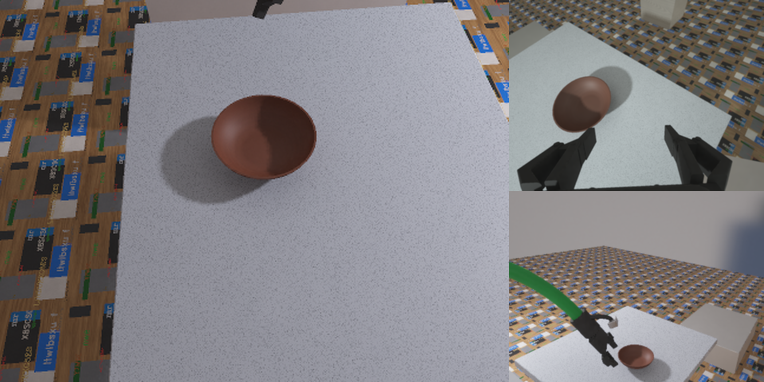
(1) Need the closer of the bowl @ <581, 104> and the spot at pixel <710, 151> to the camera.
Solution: The spot at pixel <710, 151>
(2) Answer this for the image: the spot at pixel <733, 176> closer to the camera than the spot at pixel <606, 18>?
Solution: Yes
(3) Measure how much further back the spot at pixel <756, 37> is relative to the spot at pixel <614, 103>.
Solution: 84.0 centimetres
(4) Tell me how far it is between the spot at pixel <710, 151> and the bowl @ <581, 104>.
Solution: 29.9 centimetres
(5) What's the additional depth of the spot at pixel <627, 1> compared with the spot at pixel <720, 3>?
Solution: 25.3 centimetres
